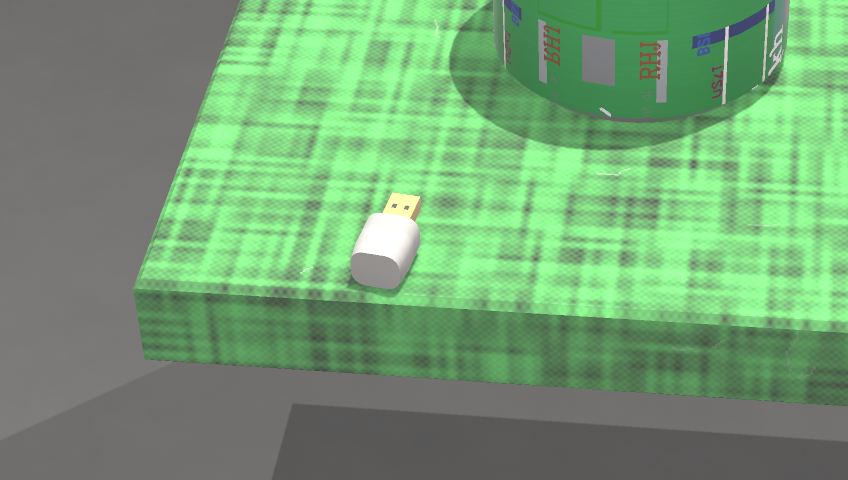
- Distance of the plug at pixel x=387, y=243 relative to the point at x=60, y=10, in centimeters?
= 133.0
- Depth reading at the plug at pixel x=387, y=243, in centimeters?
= 61.9
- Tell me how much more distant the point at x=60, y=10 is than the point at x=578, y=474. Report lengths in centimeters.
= 43.9
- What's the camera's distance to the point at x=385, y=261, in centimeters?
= 61.6
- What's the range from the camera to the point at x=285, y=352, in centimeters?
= 63.8
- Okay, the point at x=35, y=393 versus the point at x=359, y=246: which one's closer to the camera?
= point at x=359, y=246
